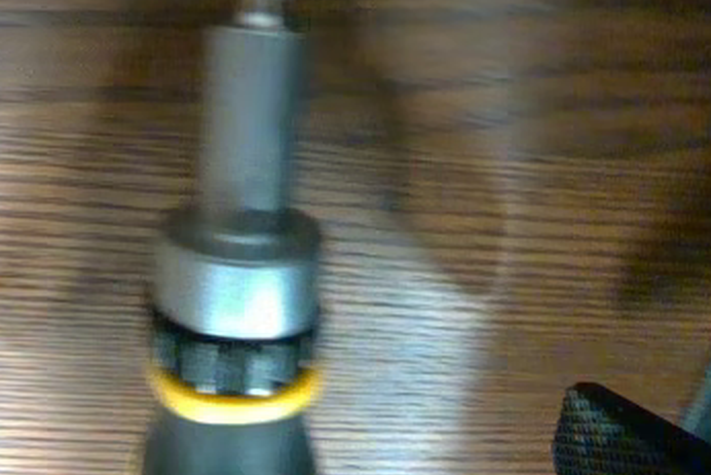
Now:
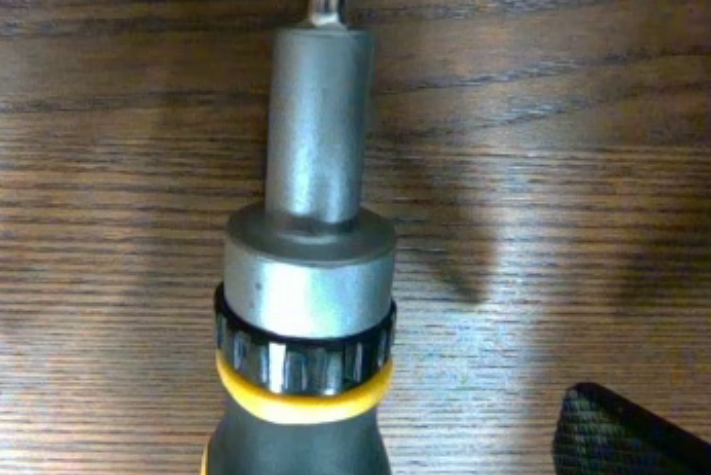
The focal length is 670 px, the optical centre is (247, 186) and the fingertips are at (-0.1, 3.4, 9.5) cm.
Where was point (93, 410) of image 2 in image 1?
[29, 406]
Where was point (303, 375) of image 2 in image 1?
[231, 376]
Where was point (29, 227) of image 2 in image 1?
out of view
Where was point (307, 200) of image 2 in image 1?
[238, 200]
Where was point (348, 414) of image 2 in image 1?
[275, 415]
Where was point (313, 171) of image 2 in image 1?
[243, 172]
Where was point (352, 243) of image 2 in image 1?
[283, 245]
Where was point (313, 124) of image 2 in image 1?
[243, 124]
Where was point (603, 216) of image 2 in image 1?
[537, 226]
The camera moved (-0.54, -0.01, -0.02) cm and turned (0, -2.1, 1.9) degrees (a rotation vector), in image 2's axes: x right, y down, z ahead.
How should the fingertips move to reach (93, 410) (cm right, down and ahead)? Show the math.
Match in image 1: (29, 406)
Lens distortion: small
Corrected for the turn = (29, 406) rotated by (0, 2.1, -1.9) degrees = (63, 410)
Shift in x = 63 − 93 = -30 px
Pixels from centre = 63 − 247 = -184 px
Depth = (focal length × move right − pixels from centre × move ahead) ÷ shift = (670 × (-0.54) − (-184) × (-0.02)) ÷ (-30) = (-361.8 − 3.68) ÷ (-30) = -365.48 ÷ (-30) = 12.2 cm
Right of the camera = (x − centre x) × depth ÷ focal length = (93 − 247) × 12.2 ÷ 670 = -2.8 cm
Down from the camera = (y − centre y) × depth ÷ focal length = (410 − 186) × 12.2 ÷ 670 = 4.1 cm
From the fingertips = (right, down, depth) − fingertips = (-2.8, 4.1, 12.2) − (-0.1, 3.4, 9.5) = (-2.7, 0.7, 2.7) cm
Between the fingers? no
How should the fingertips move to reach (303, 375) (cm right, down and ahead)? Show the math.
Match in image 1: (231, 376)
Lens distortion: small
Corrected for the turn = (231, 376) rotated by (0, 2.1, -1.9) degrees = (262, 376)
Shift in x = 262 − 303 = -41 px
Pixels from centre = 262 − 247 = 15 px
Depth = (focal length × move right − pixels from centre × move ahead) ÷ shift = (670 × (-0.54) − 15 × (-0.02)) ÷ (-41) = (-361.8 − (-0.3)) ÷ (-41) = -361.5 ÷ (-41) = 8.8 cm
Right of the camera = (x − centre x) × depth ÷ focal length = (303 − 247) × 8.8 ÷ 670 = 0.7 cm
Down from the camera = (y − centre y) × depth ÷ focal length = (375 − 186) × 8.8 ÷ 670 = 2.5 cm
From the fingertips = (right, down, depth) − fingertips = (0.7, 2.5, 8.8) − (-0.1, 3.4, 9.5) = (0.8, -0.9, -0.7) cm
Between the fingers? maybe
